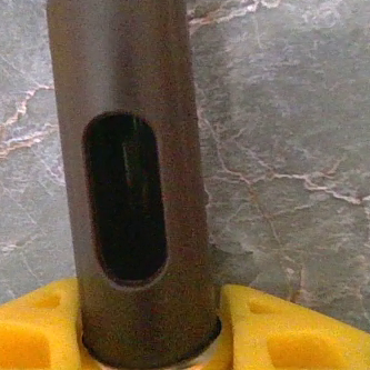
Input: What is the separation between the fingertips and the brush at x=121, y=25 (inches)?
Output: It's 2.4 inches.
